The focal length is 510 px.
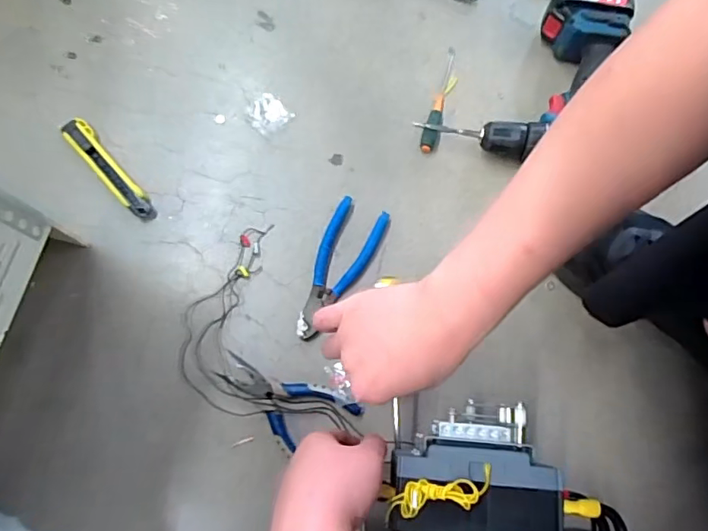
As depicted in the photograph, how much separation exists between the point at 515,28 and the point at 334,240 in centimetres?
36.2

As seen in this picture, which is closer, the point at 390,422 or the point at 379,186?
the point at 390,422

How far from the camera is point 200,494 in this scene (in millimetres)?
523

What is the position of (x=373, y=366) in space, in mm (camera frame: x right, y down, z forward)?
(15, 78, 399)

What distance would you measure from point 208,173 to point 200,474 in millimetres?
333

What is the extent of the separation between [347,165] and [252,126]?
129 mm

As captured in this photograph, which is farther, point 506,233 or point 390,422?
point 390,422

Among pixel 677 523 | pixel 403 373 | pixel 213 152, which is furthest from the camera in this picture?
pixel 213 152

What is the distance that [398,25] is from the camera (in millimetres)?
657

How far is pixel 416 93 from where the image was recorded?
0.629 m

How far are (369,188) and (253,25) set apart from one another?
0.906ft

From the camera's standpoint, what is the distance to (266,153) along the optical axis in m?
0.615

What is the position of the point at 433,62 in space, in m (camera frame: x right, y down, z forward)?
(0.098, -0.250, 0.630)

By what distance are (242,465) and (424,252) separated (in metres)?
0.298

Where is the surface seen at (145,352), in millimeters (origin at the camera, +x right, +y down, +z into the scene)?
(-223, 93, 553)

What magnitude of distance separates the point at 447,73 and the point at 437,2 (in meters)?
0.112

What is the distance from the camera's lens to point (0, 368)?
523mm

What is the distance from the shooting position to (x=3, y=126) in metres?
0.604

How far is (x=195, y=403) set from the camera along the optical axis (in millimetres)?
537

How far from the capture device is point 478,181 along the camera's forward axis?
23.90 inches

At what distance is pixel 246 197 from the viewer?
60.2cm

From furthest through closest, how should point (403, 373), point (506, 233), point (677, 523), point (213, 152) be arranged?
point (213, 152) → point (677, 523) → point (403, 373) → point (506, 233)
